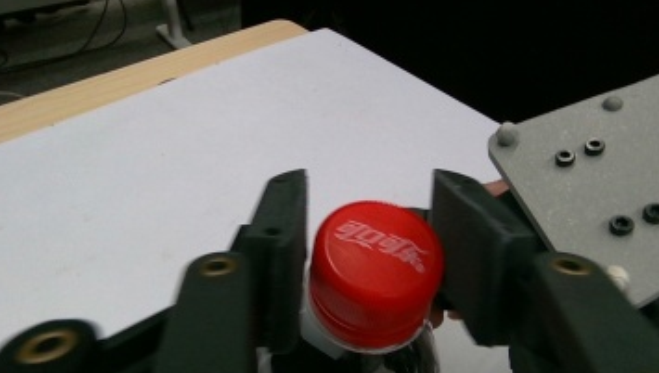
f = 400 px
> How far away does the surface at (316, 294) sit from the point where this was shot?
Approx. 3.7 inches
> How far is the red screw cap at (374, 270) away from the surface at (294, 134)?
Approx. 14.4 inches
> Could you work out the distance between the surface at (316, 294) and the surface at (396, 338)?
Approx. 0.8 inches
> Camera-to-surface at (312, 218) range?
Approx. 14.5 inches
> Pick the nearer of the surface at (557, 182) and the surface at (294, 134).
The surface at (557, 182)
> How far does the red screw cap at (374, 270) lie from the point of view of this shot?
Approx. 3.5 inches
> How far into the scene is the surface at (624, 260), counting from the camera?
Approx. 3.3 inches
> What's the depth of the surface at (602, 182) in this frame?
Approx. 3.6 inches
